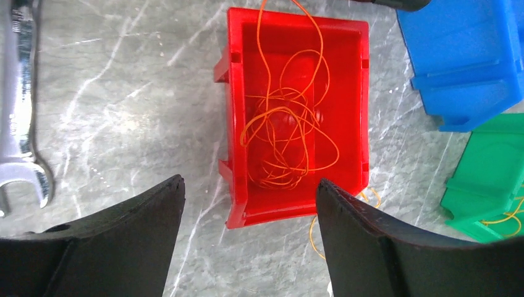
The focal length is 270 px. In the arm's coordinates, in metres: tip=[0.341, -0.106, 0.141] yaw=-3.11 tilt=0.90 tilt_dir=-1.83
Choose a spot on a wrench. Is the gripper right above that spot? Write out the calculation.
Wrench: pixel (22, 168)
Spot straight below the gripper: (229, 171)
Error right in the image ≈ -0.154 m
Error up in the image ≈ -0.002 m
Image right, in the arm's axes = (cos(yaw), sin(yaw)) = (cos(-3.11), sin(-3.11)) = (-1.000, -0.032)
Image up, in the arm's axes = (-sin(yaw), cos(yaw)) = (0.032, -1.000)
Move = error right × image right + error up × image up = -0.154 × (-1.000, -0.032) + (-0.002) × (0.032, -1.000) = (0.154, 0.007) m
Goal = tip + move = (0.341, -0.106) + (0.154, 0.007) = (0.495, -0.099) m
Distance to move = √(0.154² + 0.007²) = 0.154 m
Lined up (within 0.02 m)? 0.154 ≥ 0.02, so no
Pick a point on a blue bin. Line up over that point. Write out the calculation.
Blue bin: pixel (463, 34)
Spot straight below the gripper: (229, 171)
Error right in the image ≈ 0.235 m
Error up in the image ≈ 0.132 m
Image right, in the arm's axes = (cos(yaw), sin(yaw)) = (cos(-3.11), sin(-3.11)) = (-1.000, -0.032)
Image up, in the arm's axes = (-sin(yaw), cos(yaw)) = (0.032, -1.000)
Move = error right × image right + error up × image up = 0.235 × (-1.000, -0.032) + 0.132 × (0.032, -1.000) = (-0.231, -0.140) m
Goal = tip + move = (0.341, -0.106) + (-0.231, -0.140) = (0.110, -0.246) m
Distance to move = √((-0.231)² + (-0.140)²) = 0.270 m
Already lined up (within 0.02 m)? 0.270 ≥ 0.02, so no
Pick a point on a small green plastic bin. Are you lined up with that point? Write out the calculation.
Small green plastic bin: pixel (484, 190)
Spot straight below the gripper: (229, 171)
Error right in the image ≈ 0.327 m
Error up in the image ≈ -0.034 m
Image right, in the arm's axes = (cos(yaw), sin(yaw)) = (cos(-3.11), sin(-3.11)) = (-1.000, -0.032)
Image up, in the arm's axes = (-sin(yaw), cos(yaw)) = (0.032, -1.000)
Move = error right × image right + error up × image up = 0.327 × (-1.000, -0.032) + (-0.034) × (0.032, -1.000) = (-0.328, 0.024) m
Goal = tip + move = (0.341, -0.106) + (-0.328, 0.024) = (0.013, -0.082) m
Distance to move = √((-0.328)² + 0.024²) = 0.329 m
Lined up (within 0.02 m)? 0.329 ≥ 0.02, so no
